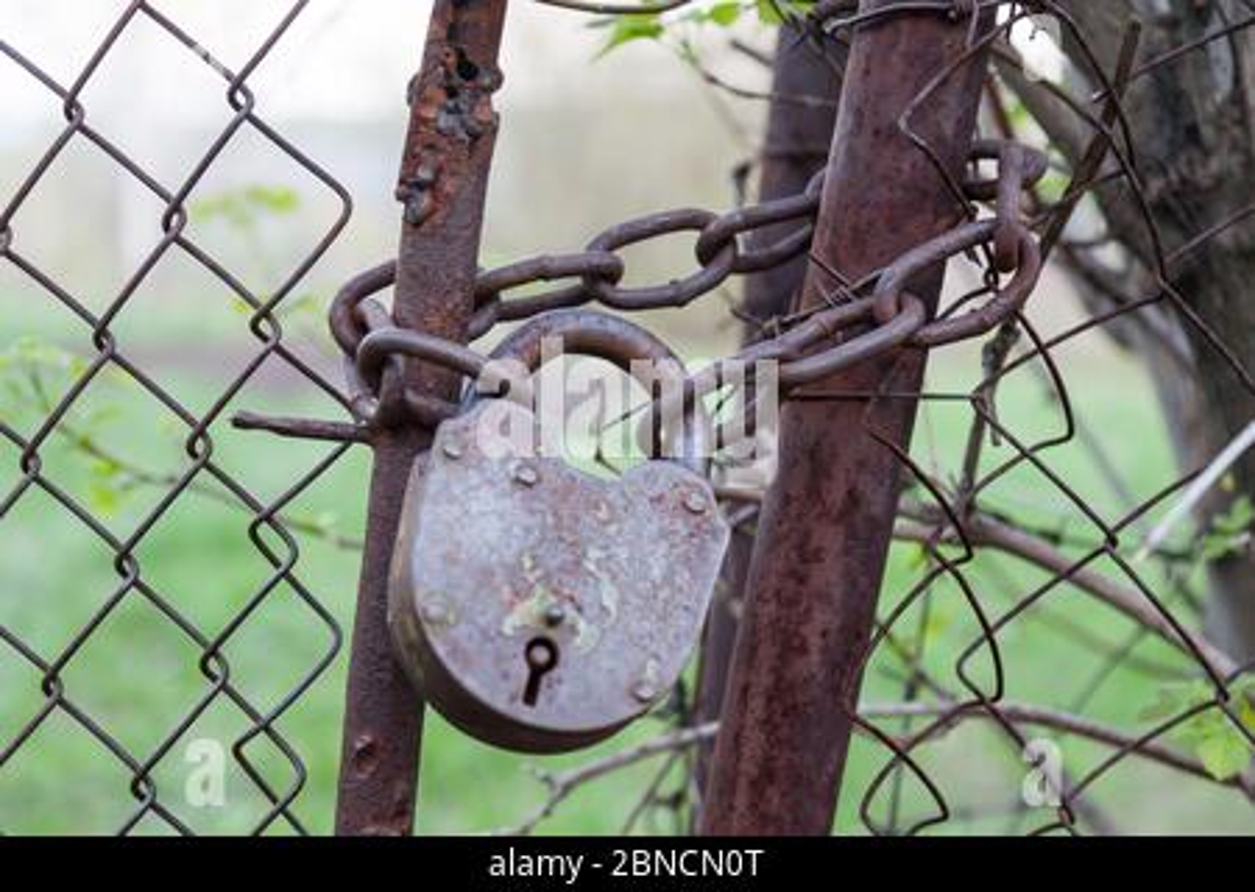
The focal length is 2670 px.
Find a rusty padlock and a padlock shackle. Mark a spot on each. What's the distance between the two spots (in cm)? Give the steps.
Rusty padlock: at (550, 567), depth ≈ 68.2 cm
Padlock shackle: at (620, 355), depth ≈ 71.5 cm
Gap across the image ≈ 5.8 cm
Depth gap = 71.5 − 68.2 = 3.3 cm
Distance = √(gap across the image² + depth gap²) = √(5.8² + 3.3²) = 6.7 cm
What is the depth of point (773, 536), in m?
0.820
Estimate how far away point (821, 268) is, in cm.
79.3
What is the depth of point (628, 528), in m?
0.693
